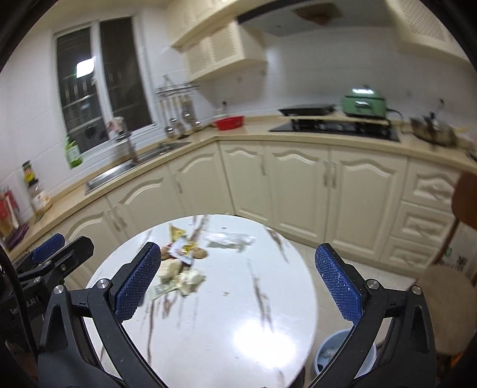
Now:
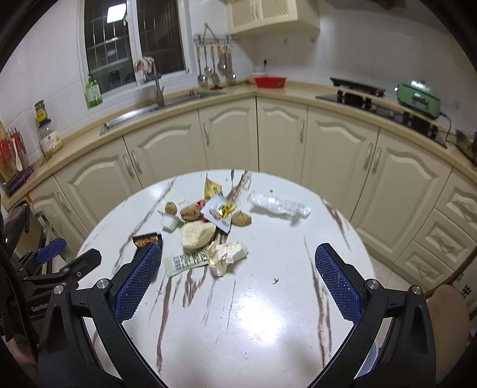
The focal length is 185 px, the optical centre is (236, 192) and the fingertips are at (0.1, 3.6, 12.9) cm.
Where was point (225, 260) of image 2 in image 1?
[187, 282]
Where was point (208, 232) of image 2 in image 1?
[175, 265]
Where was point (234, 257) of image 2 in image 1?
[193, 280]
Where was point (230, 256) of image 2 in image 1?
[190, 279]
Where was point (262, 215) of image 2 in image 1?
[216, 247]
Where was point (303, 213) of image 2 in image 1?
[246, 241]
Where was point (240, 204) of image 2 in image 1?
[200, 242]
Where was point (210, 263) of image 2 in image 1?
[178, 286]
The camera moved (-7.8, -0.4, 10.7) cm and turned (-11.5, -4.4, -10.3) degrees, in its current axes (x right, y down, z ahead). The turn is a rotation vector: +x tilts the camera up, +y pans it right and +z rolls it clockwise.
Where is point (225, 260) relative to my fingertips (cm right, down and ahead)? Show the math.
In image 1: (187, 282)
Lens distortion: too large to triangulate
Estimated depth ≈ 24.2 cm
Right of the camera ≈ -1.5 cm
Down from the camera ≈ 9.4 cm
Offset = (right, down, depth) − fingertips = (-1.5, 9.4, 24.2) − (0.1, 3.6, 12.9) = (-1.6, 5.8, 11.3) cm
Between the fingers? no
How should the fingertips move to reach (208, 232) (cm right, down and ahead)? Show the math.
In image 1: (175, 265)
Lens distortion: too large to triangulate
Estimated depth ≈ 28.9 cm
Right of the camera ≈ -4.5 cm
Down from the camera ≈ 6.4 cm
Offset = (right, down, depth) − fingertips = (-4.5, 6.4, 28.9) − (0.1, 3.6, 12.9) = (-4.6, 2.8, 16.0) cm
Between the fingers? no
